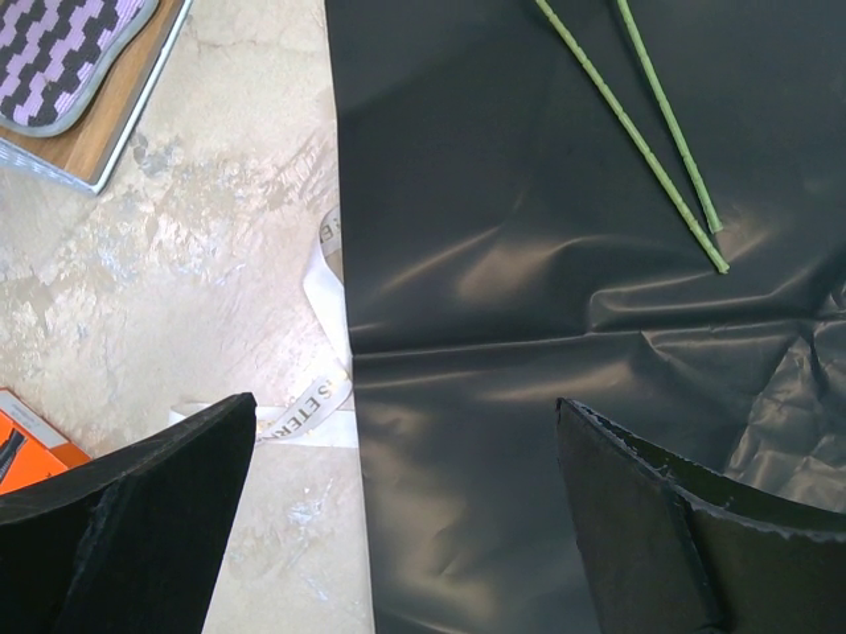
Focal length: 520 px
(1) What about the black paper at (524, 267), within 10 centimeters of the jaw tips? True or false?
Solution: false
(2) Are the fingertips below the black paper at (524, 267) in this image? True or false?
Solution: true
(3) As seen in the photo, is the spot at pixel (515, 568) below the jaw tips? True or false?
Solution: true
